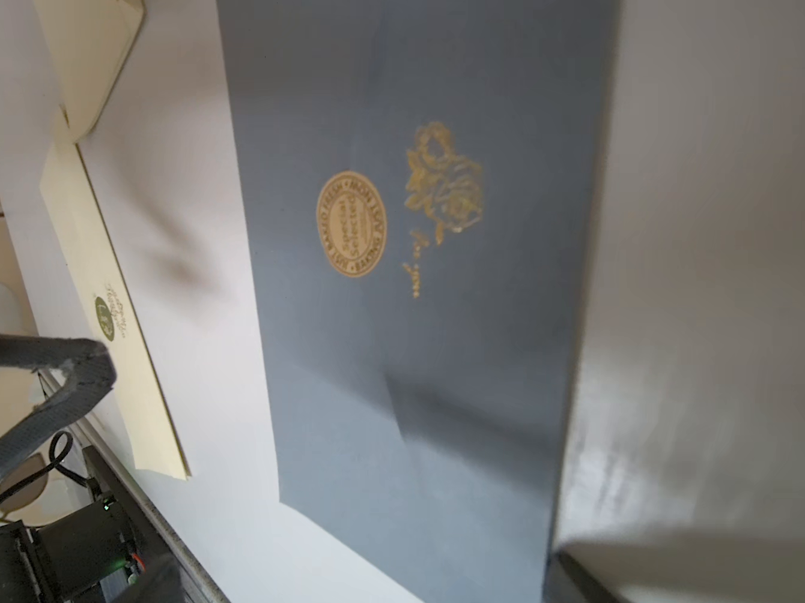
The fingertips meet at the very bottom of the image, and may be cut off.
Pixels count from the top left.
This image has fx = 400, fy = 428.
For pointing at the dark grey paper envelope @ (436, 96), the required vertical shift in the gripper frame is up.
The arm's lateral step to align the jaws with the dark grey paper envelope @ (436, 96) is 1.5 cm to the right.
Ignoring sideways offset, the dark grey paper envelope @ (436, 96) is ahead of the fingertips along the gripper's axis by 3.8 cm.
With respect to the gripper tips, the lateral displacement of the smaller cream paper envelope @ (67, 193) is 20.1 cm to the left.
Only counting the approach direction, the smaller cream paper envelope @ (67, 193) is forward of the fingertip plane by 22.6 cm.
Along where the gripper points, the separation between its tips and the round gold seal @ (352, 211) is 5.2 cm.
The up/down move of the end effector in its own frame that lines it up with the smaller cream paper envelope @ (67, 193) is 5.6 cm up.
